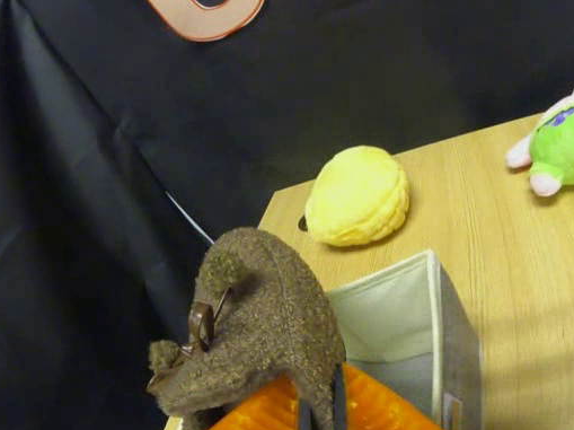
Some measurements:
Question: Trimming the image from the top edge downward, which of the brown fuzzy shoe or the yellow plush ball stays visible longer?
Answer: the brown fuzzy shoe

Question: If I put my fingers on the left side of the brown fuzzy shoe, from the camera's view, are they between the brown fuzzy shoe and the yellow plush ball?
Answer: no

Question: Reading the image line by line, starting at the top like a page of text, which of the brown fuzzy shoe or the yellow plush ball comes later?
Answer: the brown fuzzy shoe

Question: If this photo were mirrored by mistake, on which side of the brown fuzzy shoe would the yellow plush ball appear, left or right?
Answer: left

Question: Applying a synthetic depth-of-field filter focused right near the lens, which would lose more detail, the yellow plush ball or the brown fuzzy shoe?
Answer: the yellow plush ball

